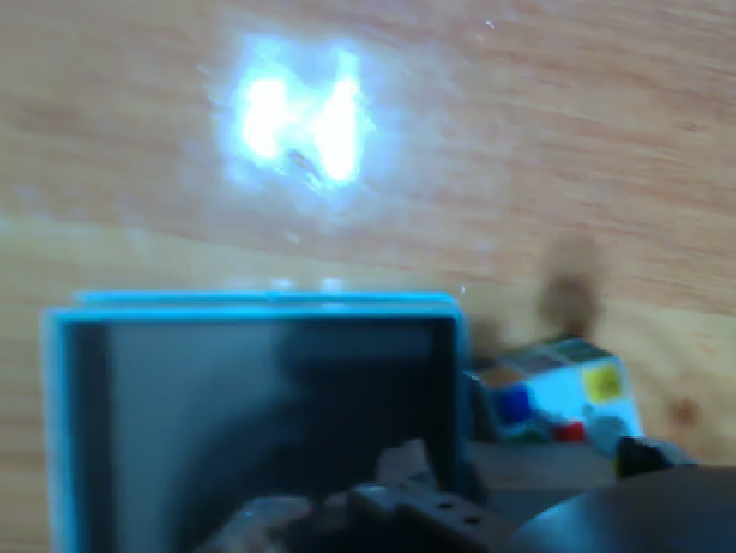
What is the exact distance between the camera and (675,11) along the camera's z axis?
34.9 centimetres

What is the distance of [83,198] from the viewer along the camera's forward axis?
0.340 meters

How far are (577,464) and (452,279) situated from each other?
0.112 m

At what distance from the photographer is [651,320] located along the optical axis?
360 millimetres

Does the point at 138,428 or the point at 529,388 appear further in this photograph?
the point at 138,428

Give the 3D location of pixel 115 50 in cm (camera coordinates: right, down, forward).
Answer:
(-10.7, -9.6, 33.6)

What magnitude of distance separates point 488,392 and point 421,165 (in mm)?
108

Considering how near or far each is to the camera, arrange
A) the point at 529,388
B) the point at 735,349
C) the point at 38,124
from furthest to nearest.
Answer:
1. the point at 735,349
2. the point at 38,124
3. the point at 529,388

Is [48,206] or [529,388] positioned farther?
[48,206]

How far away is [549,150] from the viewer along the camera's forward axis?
350 mm

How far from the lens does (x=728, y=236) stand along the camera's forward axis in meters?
0.359

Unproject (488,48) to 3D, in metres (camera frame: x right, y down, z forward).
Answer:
(0.053, -0.101, 0.345)

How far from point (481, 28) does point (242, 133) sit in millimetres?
115

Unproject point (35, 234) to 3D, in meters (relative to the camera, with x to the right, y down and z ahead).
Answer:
(-0.143, -0.018, 0.340)

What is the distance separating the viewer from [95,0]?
334 millimetres

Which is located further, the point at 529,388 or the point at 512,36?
the point at 512,36

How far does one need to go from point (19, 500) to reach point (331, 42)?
24.5 centimetres

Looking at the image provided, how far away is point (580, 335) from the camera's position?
35.8cm

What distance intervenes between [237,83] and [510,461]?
0.195m

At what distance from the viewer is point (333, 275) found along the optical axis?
349mm

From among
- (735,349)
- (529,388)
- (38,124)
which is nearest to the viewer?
(529,388)

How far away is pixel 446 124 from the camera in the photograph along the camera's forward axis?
1.138 ft

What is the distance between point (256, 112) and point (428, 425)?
0.159 m
